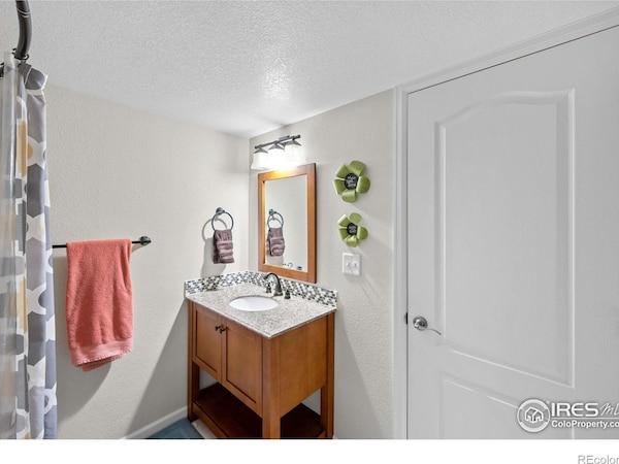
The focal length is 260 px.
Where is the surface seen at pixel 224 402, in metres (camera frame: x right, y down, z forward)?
(-0.59, 1.20, 1.82)

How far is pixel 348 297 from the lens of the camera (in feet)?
5.11

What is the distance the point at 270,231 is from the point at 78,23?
1438 millimetres

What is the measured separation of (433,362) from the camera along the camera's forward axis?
1.24m

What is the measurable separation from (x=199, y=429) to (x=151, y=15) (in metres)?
2.25

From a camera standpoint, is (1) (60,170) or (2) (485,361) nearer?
(2) (485,361)

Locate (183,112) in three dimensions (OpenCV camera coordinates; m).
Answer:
(-0.81, -0.77, 1.69)

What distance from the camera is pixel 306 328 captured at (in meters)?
1.48

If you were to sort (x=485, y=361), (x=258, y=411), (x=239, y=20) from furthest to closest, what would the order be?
(x=258, y=411) > (x=485, y=361) > (x=239, y=20)

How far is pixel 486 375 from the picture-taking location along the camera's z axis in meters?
1.09

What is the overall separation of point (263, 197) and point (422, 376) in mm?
1588

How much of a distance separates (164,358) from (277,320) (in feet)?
3.10

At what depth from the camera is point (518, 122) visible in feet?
3.29

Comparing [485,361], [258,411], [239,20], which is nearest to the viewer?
[239,20]

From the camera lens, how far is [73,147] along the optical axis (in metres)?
1.43

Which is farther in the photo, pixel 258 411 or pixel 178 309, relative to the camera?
pixel 178 309

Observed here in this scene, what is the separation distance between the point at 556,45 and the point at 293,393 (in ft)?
6.25

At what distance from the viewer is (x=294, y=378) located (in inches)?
55.4

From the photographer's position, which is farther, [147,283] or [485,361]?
[147,283]

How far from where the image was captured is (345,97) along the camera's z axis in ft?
4.81

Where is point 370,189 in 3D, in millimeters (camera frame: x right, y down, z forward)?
(347, -241, 1448)

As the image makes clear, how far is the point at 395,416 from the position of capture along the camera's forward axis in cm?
134

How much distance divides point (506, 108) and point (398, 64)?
48cm
